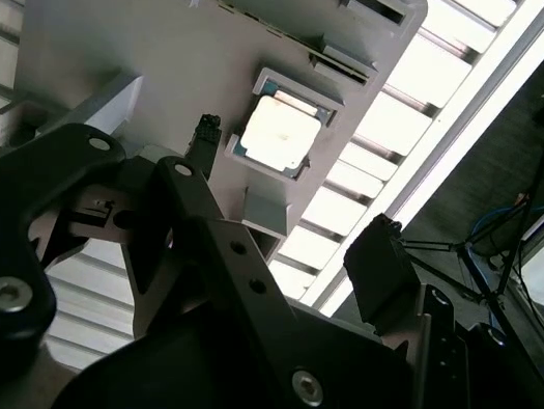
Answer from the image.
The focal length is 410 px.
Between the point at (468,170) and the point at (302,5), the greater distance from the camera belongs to the point at (468,170).
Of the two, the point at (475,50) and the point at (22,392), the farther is the point at (475,50).
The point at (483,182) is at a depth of 125.4 centimetres.
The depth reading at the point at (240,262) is 8.2 centimetres.
